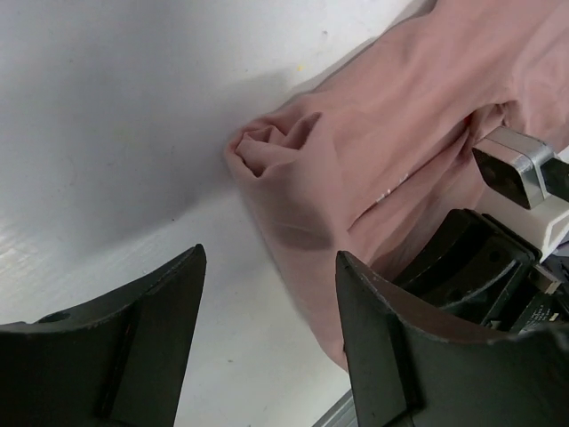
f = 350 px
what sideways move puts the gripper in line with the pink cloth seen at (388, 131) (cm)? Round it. right 7cm
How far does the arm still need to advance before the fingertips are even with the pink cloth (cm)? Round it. ~9cm
